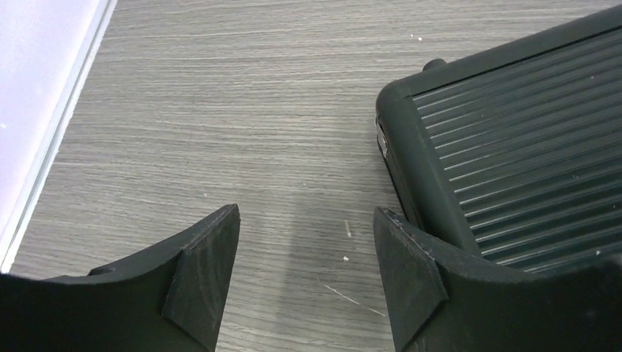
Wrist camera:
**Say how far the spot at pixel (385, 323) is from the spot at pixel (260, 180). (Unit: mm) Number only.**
116

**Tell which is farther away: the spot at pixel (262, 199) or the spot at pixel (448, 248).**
spot at pixel (262, 199)

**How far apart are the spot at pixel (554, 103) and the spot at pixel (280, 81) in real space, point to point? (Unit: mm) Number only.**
171

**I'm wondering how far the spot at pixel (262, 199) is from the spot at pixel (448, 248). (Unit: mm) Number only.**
138

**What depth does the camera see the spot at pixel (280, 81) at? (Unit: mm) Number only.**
240

